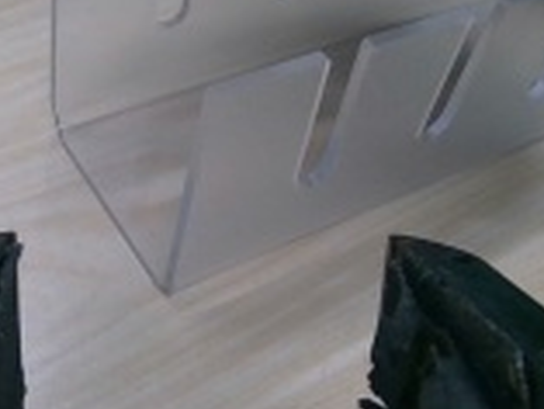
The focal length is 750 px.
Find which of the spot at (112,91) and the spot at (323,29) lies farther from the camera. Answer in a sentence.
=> Between the spot at (112,91) and the spot at (323,29), the greater distance from the camera belongs to the spot at (323,29).
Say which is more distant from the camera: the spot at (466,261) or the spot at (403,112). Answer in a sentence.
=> Measured from the camera, the farther of the spot at (466,261) and the spot at (403,112) is the spot at (403,112).
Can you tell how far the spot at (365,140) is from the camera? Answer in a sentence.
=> The range from the camera to the spot at (365,140) is 7.4in.
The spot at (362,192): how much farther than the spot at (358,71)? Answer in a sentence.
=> The difference in camera distance, the spot at (362,192) minus the spot at (358,71), is 2.1in.
